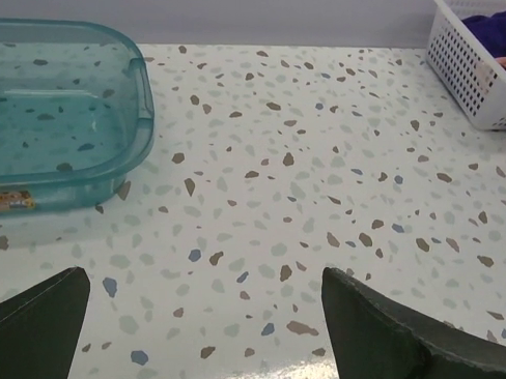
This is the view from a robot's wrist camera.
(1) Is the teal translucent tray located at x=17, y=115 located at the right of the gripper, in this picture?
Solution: no
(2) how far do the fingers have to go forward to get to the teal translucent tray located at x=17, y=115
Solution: about 336 mm
